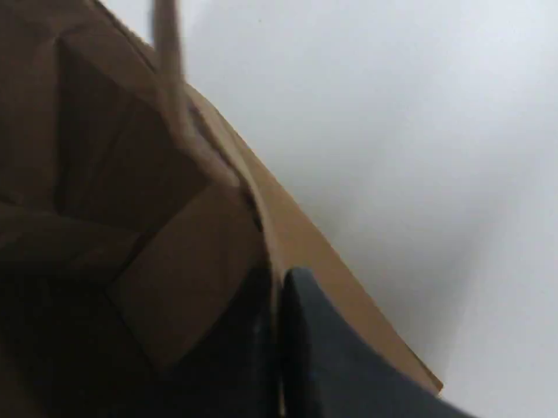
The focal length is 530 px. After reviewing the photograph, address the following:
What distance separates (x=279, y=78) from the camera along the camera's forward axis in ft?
1.287

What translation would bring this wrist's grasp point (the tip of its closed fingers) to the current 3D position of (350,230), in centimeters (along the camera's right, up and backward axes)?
(4.8, 0.8, -23.4)

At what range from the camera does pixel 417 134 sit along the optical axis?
1.147ft

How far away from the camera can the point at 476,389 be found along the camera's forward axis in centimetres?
31.8

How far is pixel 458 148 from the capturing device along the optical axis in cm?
33.9

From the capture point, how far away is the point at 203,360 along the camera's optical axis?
78 mm

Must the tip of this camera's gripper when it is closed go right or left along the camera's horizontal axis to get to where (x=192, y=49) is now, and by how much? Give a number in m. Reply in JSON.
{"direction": "left", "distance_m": 0.071}

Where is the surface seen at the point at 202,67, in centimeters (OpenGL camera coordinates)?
(-6.1, 11.3, -41.7)

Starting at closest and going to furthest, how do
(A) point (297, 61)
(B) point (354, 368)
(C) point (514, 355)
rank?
(B) point (354, 368) → (C) point (514, 355) → (A) point (297, 61)

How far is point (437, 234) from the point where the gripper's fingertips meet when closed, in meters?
0.237

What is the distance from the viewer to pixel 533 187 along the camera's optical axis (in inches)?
12.63

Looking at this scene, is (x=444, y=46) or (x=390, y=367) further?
(x=444, y=46)

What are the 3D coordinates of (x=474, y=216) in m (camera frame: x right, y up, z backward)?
(0.122, -0.005, -0.331)

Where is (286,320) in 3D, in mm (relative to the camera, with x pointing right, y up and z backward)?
(1, -21, -102)

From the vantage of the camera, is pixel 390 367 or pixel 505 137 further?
pixel 505 137

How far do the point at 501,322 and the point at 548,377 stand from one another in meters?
0.037

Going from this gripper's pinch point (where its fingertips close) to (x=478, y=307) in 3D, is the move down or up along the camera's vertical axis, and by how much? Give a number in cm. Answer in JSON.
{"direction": "down", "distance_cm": 3.7}

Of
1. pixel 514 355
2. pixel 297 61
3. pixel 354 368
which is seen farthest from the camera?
pixel 297 61

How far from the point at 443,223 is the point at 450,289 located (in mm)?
41

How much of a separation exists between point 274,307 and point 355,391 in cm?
3.3

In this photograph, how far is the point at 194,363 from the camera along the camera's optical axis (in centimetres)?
7.6

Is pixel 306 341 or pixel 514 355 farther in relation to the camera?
pixel 514 355

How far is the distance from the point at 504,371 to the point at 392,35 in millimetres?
228

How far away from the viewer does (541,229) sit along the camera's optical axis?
1.038 feet

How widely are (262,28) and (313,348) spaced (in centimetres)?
36.1

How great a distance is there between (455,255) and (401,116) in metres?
0.098

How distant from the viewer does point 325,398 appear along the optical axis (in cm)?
6.6
